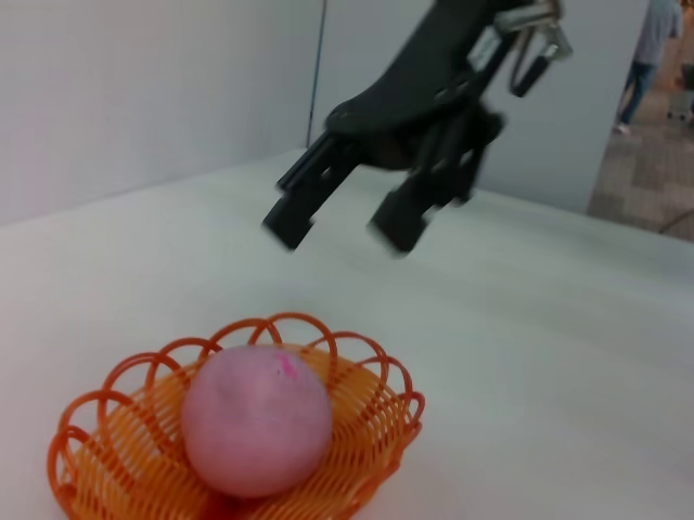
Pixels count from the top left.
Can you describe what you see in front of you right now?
An orange woven basket with a looped rim sits on a white surface, holding a round pink object with a brighter pink mark on it. A dark gripper with two jaws hangs above, and pale panels stand behind. At the far right, part of a person can be seen in the background.

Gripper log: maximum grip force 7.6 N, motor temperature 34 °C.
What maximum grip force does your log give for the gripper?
7.6 N

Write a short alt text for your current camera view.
A dark robot gripper hovers over a white surface near an orange basket holding a round pink object.

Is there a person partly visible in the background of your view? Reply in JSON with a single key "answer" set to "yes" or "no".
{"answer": "yes"}

Can you tell how far the basket at [363, 439] is from the camera?
288 mm

